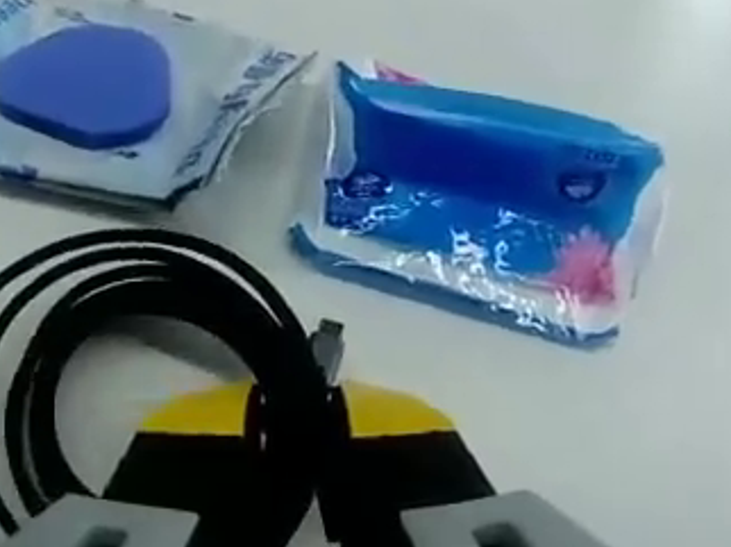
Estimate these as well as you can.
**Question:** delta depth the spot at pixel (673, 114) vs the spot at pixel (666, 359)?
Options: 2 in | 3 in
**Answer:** 3 in

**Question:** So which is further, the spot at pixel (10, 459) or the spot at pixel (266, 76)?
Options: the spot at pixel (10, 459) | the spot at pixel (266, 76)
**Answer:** the spot at pixel (266, 76)

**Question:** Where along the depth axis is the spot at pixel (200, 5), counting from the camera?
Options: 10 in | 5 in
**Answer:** 10 in

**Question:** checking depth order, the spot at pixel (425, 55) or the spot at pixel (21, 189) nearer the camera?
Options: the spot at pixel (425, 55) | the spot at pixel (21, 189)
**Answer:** the spot at pixel (21, 189)

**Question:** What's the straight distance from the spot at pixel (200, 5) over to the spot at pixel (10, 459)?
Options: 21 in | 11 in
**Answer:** 11 in

